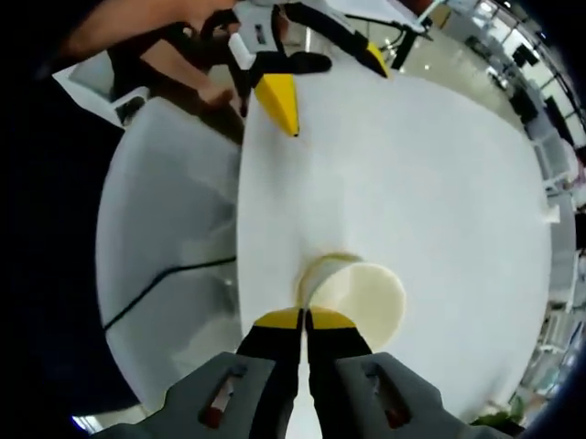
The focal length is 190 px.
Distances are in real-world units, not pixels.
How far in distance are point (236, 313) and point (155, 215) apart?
0.193m

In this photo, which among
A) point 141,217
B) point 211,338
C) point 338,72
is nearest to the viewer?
point 141,217

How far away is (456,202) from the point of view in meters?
0.273

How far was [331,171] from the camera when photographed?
0.274m

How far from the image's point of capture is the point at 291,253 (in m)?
0.256

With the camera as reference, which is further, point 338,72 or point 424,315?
point 338,72

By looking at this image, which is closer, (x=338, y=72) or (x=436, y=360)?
(x=436, y=360)

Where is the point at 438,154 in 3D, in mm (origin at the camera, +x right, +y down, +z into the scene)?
(258, -131, 286)

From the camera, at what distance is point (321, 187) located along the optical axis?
270 millimetres

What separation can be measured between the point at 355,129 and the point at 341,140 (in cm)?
3.6

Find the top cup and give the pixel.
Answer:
(362, 297)

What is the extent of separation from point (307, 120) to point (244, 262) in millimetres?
242

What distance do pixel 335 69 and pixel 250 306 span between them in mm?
466

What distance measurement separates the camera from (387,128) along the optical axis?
0.289 m

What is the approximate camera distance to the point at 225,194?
27.4cm

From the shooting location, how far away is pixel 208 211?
24.8cm

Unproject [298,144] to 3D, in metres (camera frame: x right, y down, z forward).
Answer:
(-0.006, -0.119, 0.280)

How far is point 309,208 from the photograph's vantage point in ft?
0.871
